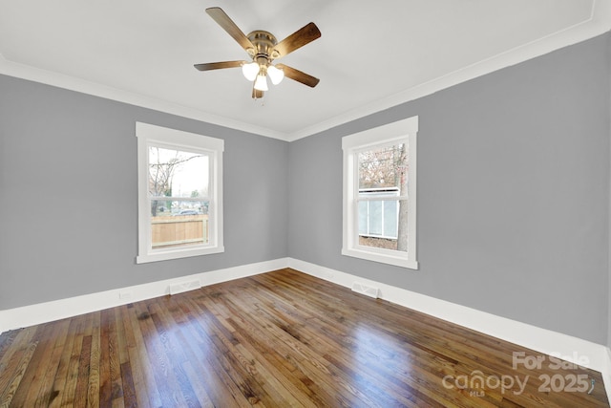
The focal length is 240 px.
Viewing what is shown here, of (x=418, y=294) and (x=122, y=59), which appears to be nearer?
(x=122, y=59)

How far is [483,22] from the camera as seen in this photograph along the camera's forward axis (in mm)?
1908

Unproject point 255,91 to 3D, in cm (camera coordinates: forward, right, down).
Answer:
(236, -49, -110)

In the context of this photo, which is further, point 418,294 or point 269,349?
point 418,294

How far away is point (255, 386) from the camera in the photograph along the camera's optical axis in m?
1.73

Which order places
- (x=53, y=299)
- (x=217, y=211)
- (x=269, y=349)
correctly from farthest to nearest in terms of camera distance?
(x=217, y=211), (x=53, y=299), (x=269, y=349)

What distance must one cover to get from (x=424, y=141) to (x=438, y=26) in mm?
1251

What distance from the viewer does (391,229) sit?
11.5ft

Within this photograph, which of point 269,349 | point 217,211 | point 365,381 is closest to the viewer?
point 365,381

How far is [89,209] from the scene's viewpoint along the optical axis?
2.92 metres

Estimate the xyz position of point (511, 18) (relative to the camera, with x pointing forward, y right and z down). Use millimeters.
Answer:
(1870, 1588, -1430)

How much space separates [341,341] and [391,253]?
1527 mm

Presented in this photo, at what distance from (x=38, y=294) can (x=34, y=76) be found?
2357 millimetres

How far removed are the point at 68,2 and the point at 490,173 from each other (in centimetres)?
380

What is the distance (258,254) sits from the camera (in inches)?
177

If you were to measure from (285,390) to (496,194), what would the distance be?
2552mm

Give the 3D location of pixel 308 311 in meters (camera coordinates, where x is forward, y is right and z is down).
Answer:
(2.96, 0.04, 1.30)

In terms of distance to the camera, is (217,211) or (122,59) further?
(217,211)

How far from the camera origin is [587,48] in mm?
1959

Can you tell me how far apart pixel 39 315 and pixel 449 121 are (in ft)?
16.3

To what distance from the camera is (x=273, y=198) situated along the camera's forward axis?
15.6 feet

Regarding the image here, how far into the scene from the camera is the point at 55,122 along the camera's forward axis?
2.74m

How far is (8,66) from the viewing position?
8.18ft
